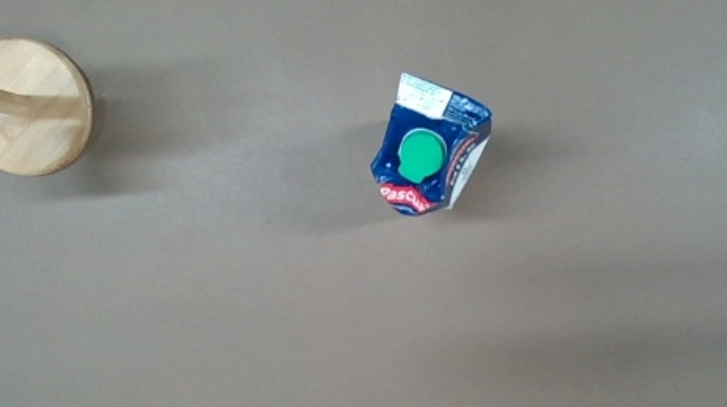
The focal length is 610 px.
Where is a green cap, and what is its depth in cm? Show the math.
Location: (424, 148)
Edge pixels: (408, 180), (432, 132)
Apparent span = √((432 - 408)² + (180 - 132)²) = 54 px
Real span ≈ 3.8 cm
Distance from the camera = focal length × real span / apparent span = 610 × 3.8 / 54 = 42.9 cm
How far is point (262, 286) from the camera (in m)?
0.629
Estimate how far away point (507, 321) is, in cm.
63.0
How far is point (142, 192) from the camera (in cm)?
61.8
